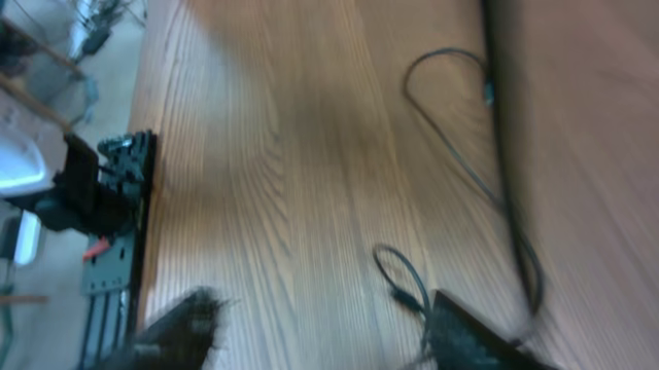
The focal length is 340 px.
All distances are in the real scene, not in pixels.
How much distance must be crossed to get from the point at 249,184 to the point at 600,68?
0.52 meters

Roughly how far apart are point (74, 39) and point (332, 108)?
8.181 feet

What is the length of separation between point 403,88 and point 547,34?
236 mm

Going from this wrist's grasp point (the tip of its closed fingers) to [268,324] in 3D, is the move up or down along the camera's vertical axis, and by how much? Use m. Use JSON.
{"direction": "down", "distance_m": 0.129}

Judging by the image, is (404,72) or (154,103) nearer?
(404,72)

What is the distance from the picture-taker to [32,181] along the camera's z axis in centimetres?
32.2

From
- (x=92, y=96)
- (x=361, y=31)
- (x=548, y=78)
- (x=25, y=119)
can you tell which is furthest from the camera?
(x=92, y=96)

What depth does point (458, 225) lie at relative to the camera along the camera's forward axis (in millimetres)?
400

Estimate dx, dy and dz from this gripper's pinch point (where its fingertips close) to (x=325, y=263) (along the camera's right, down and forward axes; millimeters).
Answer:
(0, 63, 312)

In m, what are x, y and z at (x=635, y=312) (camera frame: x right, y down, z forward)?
(0.309, 0.130, 0.331)

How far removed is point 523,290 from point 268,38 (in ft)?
1.83

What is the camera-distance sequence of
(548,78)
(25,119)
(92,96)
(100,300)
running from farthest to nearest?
1. (92,96)
2. (548,78)
3. (100,300)
4. (25,119)

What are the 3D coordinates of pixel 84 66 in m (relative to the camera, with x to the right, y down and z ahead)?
(-1.491, -0.725, 2.041)

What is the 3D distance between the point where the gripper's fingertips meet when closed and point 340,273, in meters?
0.31

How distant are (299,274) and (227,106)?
30.9cm

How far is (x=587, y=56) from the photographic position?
1.555 ft

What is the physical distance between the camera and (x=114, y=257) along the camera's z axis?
0.43 meters

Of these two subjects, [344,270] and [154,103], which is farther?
[154,103]

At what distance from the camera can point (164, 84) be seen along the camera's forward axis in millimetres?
603

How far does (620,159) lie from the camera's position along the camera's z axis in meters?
0.40

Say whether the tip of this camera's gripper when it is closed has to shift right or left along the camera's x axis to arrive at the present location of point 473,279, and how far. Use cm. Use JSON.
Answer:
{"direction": "right", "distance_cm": 16.4}

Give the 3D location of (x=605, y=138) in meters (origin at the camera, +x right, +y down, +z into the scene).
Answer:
(0.352, -0.057, 0.416)

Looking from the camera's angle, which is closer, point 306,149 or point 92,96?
point 306,149

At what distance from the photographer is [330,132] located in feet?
1.61

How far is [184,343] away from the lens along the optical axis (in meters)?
0.07

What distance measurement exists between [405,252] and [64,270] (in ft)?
5.30

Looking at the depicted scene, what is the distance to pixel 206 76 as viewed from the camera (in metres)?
0.59
